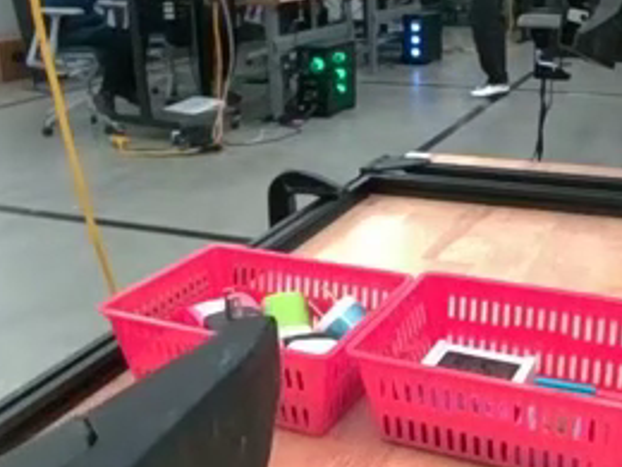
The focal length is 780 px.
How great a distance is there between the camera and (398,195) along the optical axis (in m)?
0.812

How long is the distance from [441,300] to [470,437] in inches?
4.40

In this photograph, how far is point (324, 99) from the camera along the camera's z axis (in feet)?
16.731

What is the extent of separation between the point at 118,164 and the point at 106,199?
621mm

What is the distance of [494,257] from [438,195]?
0.536 ft

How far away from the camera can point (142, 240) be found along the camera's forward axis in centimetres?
314.0

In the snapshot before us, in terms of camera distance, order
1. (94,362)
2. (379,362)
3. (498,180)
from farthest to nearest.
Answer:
(498,180) > (94,362) > (379,362)

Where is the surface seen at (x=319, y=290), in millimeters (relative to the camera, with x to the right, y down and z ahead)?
(7, 37, 507)

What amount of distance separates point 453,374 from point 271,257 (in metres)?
0.181

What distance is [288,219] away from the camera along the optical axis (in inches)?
28.11

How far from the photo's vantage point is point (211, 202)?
3546 millimetres

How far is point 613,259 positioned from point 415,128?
4.038 m

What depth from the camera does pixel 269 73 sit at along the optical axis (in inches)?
193.90

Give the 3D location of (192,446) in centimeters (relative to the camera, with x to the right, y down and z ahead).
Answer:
(-1.1, 2.1, 8.0)

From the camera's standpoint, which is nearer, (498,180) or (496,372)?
(496,372)

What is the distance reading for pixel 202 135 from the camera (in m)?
4.535

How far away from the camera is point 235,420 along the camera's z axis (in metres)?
0.090

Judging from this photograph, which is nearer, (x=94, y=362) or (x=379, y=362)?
(x=379, y=362)

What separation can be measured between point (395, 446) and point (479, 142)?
375.7cm

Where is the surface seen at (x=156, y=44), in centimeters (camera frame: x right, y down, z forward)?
(-91.3, -114.8, 483.3)

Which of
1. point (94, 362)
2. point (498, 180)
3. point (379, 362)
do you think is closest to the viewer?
point (379, 362)

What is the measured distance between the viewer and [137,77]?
4655mm
